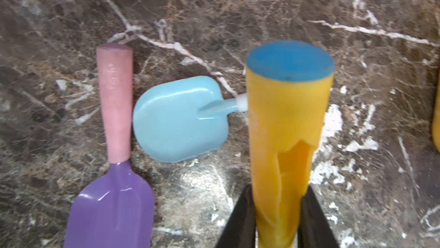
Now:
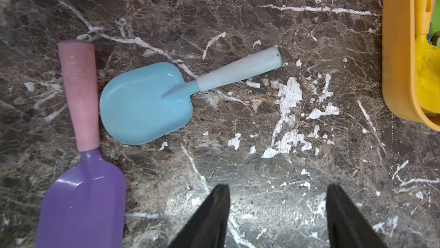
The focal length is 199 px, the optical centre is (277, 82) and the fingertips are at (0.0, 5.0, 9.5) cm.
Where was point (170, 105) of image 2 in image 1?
[206, 122]
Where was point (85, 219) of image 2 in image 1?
[112, 231]
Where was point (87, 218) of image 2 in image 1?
[114, 230]
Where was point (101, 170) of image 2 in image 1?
[130, 181]
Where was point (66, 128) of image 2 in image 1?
[96, 133]
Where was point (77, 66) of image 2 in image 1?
[115, 75]
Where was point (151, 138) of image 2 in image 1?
[184, 157]
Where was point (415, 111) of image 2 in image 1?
out of view
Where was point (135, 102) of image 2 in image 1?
[169, 116]
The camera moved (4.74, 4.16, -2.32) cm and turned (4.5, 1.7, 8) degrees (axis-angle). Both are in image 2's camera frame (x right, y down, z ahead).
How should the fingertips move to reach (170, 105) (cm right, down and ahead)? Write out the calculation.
In image 1: (206, 122)
Lens distortion: small
Corrected for the turn = (206, 122) rotated by (-4.5, -1.7, -8) degrees = (205, 149)
Disparity in y = 149 - 105 = 44 px
Pixels from centre = 149 - 82 = 67 px
Depth = (focal length · move down - pixels from centre · move ahead) / disparity = (199 · 4.16 - 67 · (-2.32)) / 44 = (827.84 - (-155.44)) / 44 = 983.28 / 44 = 22.3 cm
Right of the camera ≈ -11.9 cm
Down from the camera ≈ 2.4 cm
From the fingertips = (right, down, depth) - fingertips = (-11.9, 2.4, 22.3) - (0.0, 5.0, 9.5) = (-11.9, -2.6, 12.8) cm
Would the fingertips close on that exact spot? no
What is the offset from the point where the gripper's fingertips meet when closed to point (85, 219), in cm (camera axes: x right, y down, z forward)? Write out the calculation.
In image 1: (112, 231)
Lens distortion: small
Corrected for the turn = (112, 231) rotated by (-4.5, -1.7, -8) degrees = (115, 286)
Disparity in y = 286 - 219 = 67 px
Pixels from centre = 286 - 82 = 204 px
Depth = (focal length · move down - pixels from centre · move ahead) / disparity = (199 · 4.16 - 204 · (-2.32)) / 67 = (827.84 - (-473.28)) / 67 = 1301.12 / 67 = 19.4 cm
Right of the camera ≈ -18.7 cm
Down from the camera ≈ 12.5 cm
From the fingertips = (right, down, depth) - fingertips = (-18.7, 12.5, 19.4) - (0.0, 5.0, 9.5) = (-18.7, 7.5, 9.9) cm
Would the fingertips close on that exact spot? no
